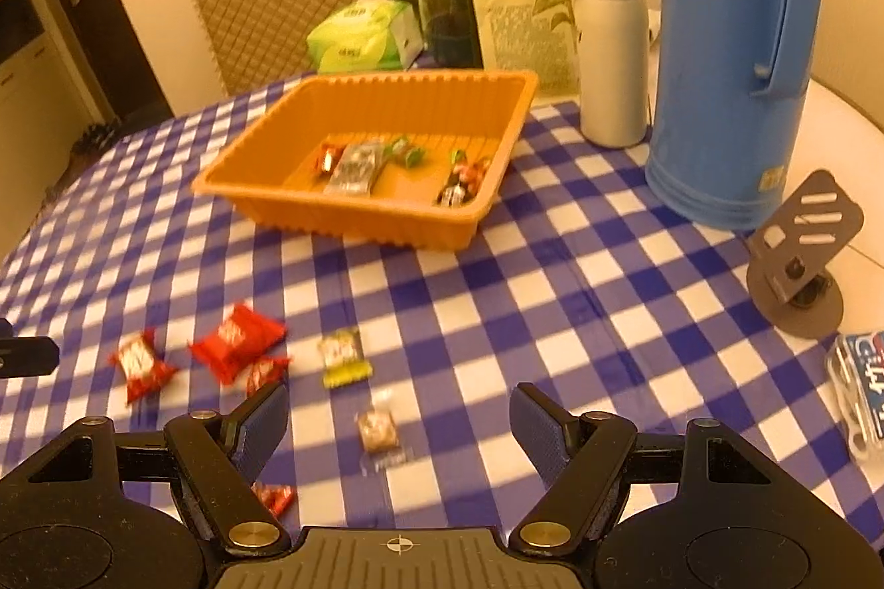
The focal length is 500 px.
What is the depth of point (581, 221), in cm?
37.3
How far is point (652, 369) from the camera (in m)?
0.274
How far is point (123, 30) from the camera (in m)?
2.542
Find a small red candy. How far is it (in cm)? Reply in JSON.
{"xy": [247, 333], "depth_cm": 34.2}
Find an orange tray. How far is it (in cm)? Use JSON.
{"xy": [475, 111], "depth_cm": 46.3}
